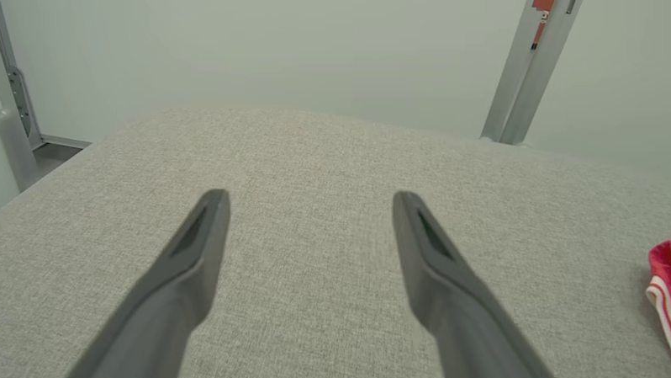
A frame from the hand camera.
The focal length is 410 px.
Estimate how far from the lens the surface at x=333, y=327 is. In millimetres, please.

229 millimetres

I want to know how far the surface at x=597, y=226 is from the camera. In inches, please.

13.1 inches

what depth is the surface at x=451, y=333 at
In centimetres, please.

7.5 centimetres

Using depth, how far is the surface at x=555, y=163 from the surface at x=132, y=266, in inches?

15.7 inches

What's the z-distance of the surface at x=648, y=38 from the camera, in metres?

0.665 metres

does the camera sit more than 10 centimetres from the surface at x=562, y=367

Yes

